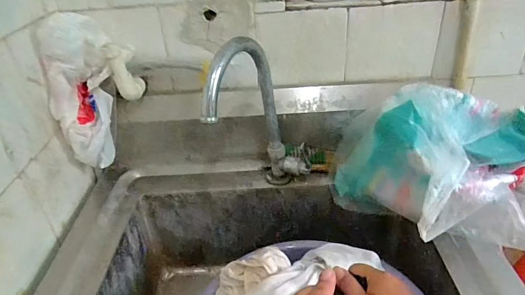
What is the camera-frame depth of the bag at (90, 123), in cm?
57.9
